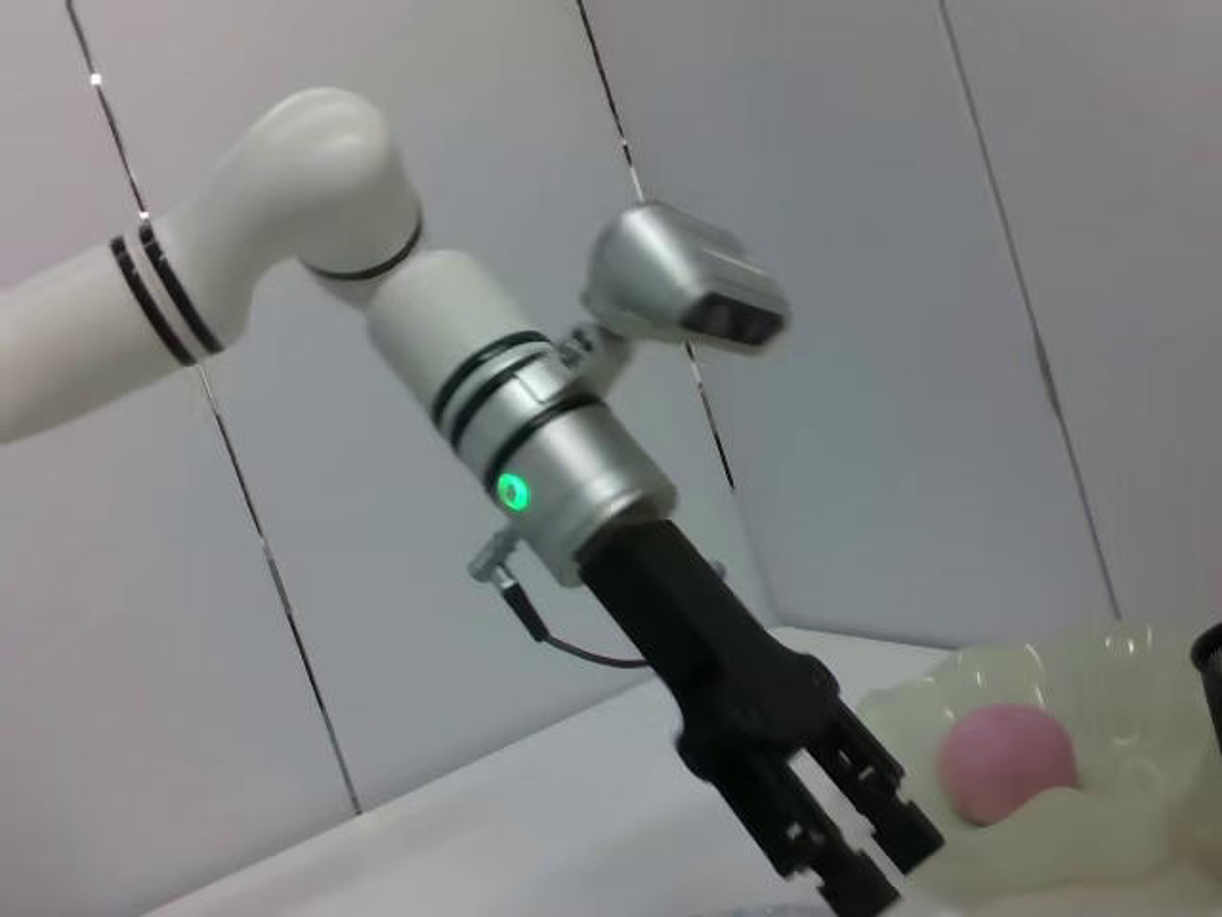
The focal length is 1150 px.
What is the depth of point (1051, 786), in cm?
54.8
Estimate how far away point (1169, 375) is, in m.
0.624
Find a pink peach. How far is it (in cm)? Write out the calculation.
Pixel: (1007, 755)
Endpoints: (941, 786), (1065, 730)
Span in pixels = √((1065 - 941)² + (786 - 730)²) = 136 px
Actual span ≈ 6.5 cm
Depth = focal length × actual span / span in pixels = 1150 × 6.5 / 136 = 55.0 cm
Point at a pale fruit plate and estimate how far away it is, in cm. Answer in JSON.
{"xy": [1125, 669], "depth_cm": 63.0}
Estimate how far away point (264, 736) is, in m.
0.907
